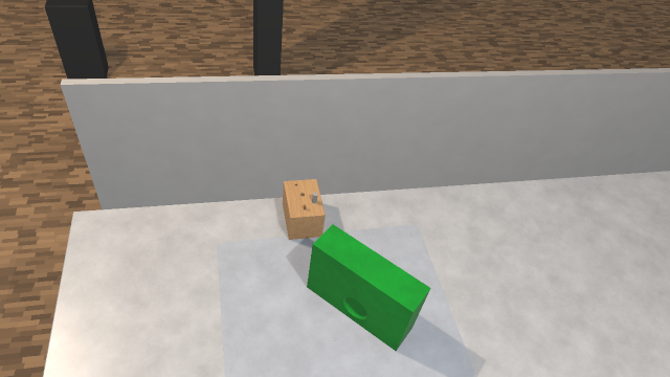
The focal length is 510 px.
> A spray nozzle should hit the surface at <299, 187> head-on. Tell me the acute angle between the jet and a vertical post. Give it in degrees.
approx. 0 deg
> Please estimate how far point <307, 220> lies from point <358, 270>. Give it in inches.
approx. 8.4 in
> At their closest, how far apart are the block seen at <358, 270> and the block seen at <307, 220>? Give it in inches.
approx. 3.2 in
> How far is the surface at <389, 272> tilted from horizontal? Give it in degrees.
approx. 0 deg
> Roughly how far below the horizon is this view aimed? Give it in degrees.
approx. 47 deg
